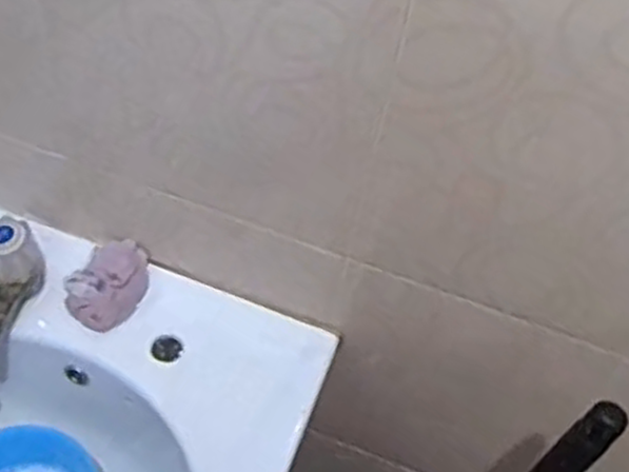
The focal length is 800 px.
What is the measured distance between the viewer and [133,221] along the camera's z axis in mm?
698

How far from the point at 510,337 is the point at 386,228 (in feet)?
0.45

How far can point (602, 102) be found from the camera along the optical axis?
44.8 cm

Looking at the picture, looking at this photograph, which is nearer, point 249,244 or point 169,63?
point 169,63

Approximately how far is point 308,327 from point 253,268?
0.07 m

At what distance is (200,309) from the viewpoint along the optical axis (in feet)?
2.35

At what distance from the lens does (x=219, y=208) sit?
647mm

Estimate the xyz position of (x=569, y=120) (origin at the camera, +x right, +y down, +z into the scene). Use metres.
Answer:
(0.145, -0.066, 0.464)

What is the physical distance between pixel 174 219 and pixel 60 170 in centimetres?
11.1

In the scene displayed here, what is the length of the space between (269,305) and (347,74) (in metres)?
0.29

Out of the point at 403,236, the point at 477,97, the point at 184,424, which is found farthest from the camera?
the point at 184,424

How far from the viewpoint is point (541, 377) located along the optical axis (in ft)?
2.15

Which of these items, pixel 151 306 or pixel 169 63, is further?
pixel 151 306

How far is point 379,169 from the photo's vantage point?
0.55 m

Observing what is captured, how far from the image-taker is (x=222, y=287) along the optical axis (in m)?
0.73

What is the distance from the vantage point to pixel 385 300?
2.156 feet

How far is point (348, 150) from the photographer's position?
1.794 feet

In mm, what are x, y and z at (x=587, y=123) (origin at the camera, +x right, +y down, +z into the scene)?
(154, -64, 462)

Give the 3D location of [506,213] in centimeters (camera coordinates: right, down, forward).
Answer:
(12.6, -1.5, 53.7)

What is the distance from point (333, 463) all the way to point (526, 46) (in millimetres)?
1065

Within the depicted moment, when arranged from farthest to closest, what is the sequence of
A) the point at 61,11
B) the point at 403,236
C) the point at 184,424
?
1. the point at 184,424
2. the point at 403,236
3. the point at 61,11

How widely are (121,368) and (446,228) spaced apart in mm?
304

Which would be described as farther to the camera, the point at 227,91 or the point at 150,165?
the point at 150,165
